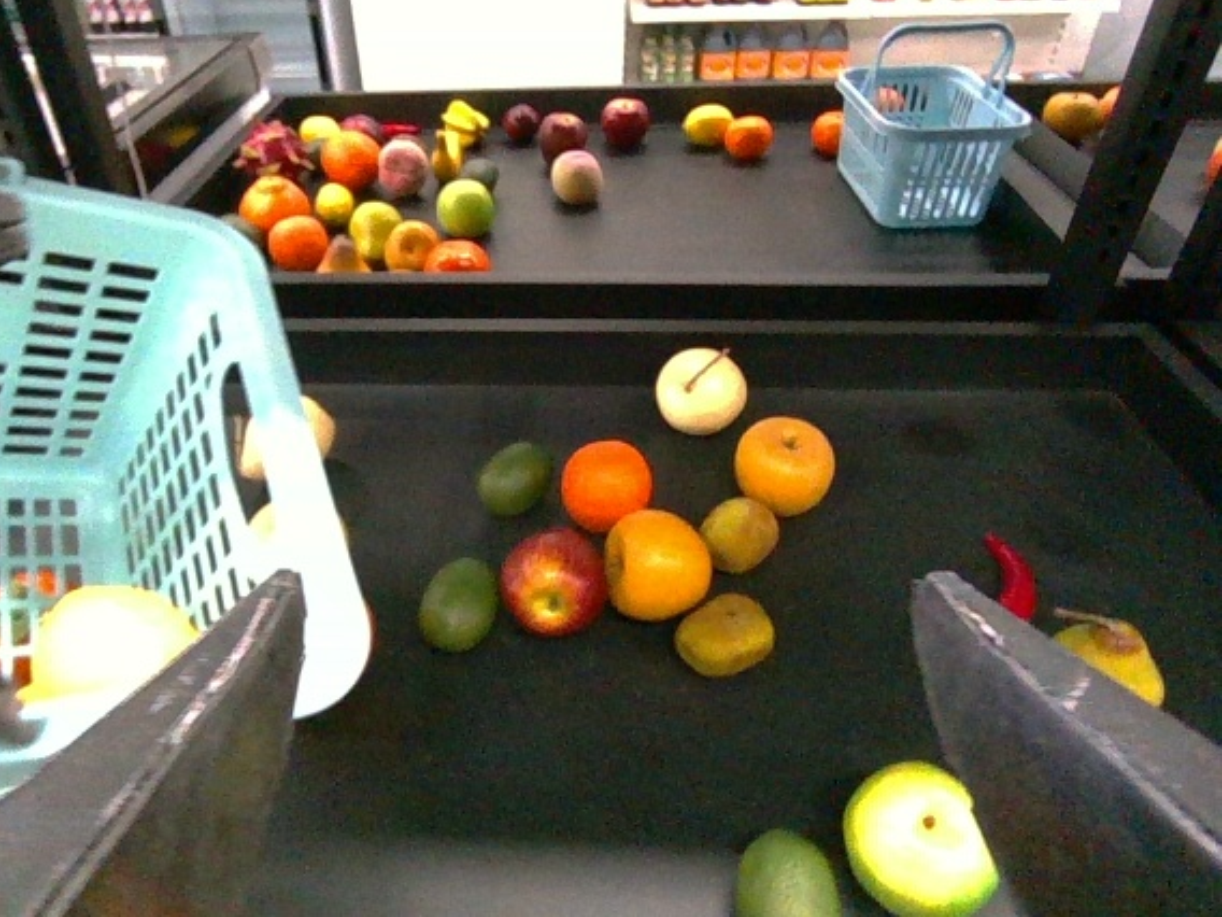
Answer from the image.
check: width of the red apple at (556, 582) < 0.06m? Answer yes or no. No.
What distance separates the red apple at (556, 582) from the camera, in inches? 25.8
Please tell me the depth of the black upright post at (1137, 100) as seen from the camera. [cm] 76.8
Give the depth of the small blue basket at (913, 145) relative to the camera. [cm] 116.1
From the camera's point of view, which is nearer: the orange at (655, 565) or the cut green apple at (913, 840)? cut green apple
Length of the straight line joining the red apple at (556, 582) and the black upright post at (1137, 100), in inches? 26.8
